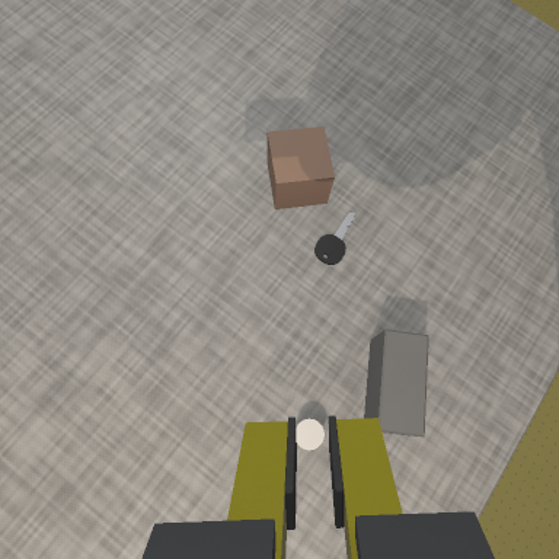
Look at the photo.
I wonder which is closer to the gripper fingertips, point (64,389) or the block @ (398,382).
block @ (398,382)
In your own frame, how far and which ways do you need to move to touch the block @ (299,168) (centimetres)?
left 0.5, then up 3.9, then forward 26.8
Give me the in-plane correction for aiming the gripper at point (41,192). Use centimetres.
left 21.5, then up 1.8
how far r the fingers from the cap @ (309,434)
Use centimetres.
22.0
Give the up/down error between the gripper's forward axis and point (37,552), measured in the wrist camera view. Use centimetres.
down 19.6
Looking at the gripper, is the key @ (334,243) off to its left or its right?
right
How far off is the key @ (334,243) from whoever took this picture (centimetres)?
38.6
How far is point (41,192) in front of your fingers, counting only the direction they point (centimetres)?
28.8
